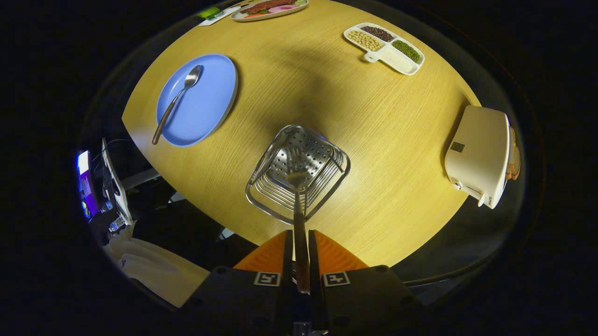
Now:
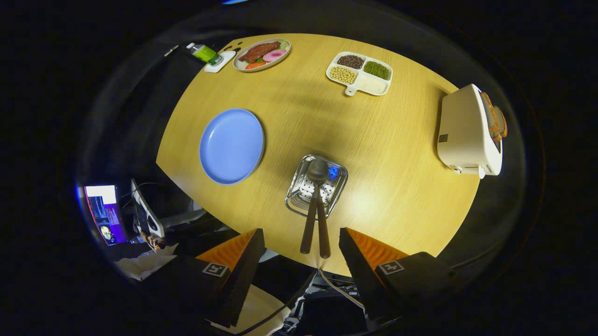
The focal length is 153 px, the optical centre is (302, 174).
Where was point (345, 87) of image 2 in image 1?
[364, 52]
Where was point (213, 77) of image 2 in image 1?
[205, 29]
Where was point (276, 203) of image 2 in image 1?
[239, 175]
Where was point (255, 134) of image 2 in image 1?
[227, 83]
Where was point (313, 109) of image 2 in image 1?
[315, 64]
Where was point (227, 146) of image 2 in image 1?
[191, 97]
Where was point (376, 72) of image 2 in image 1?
[405, 51]
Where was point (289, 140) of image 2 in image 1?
[270, 96]
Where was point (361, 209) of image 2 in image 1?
[343, 202]
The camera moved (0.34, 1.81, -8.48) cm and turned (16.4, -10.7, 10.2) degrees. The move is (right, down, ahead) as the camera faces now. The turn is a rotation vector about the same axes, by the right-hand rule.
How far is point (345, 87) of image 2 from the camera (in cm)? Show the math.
In image 1: (364, 52)
Lens distortion: too large to triangulate
Depth by eye ≈ 30.0 cm
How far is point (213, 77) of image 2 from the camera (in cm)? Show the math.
In image 1: (205, 29)
Lens distortion: too large to triangulate
Depth by eye ≈ 37.9 cm
